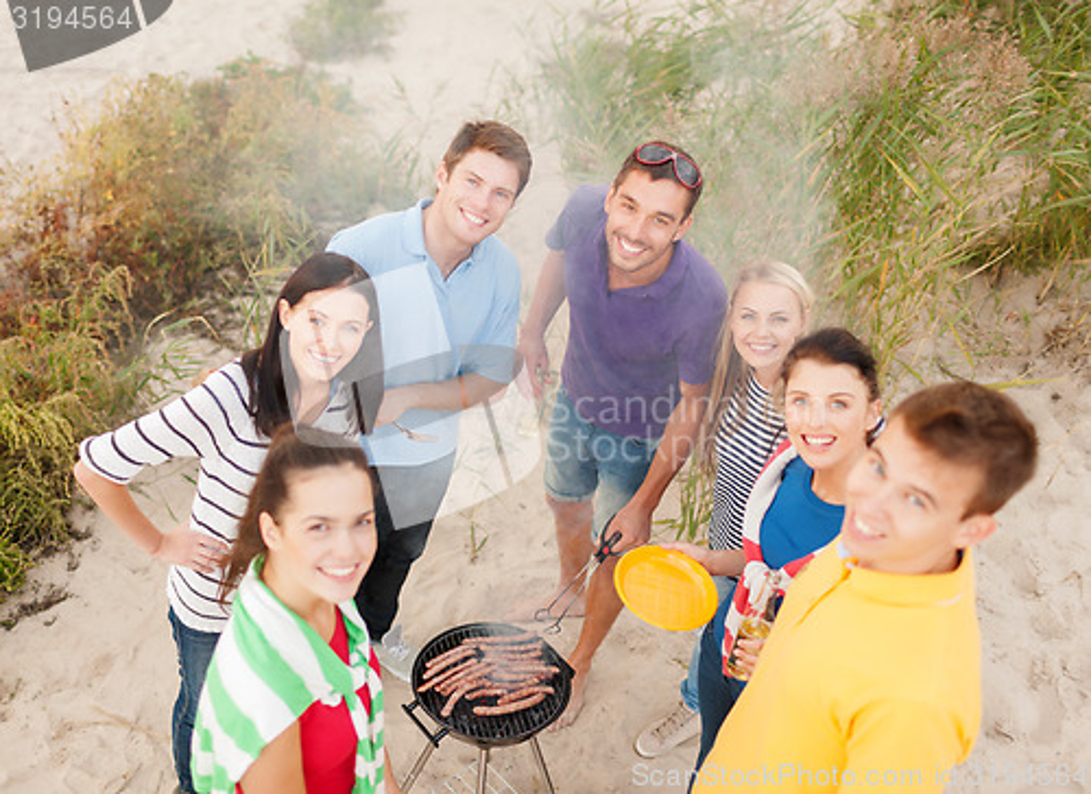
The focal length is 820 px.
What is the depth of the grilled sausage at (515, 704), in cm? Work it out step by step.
Edges: (473, 707), (548, 693)
Physical span ≈ 21.2 cm
Apparent span = √((548 - 473)² + (707 - 693)²) = 76 px
Depth = focal length × physical span / apparent span = 820 × 21.2 / 76 = 228.7 cm
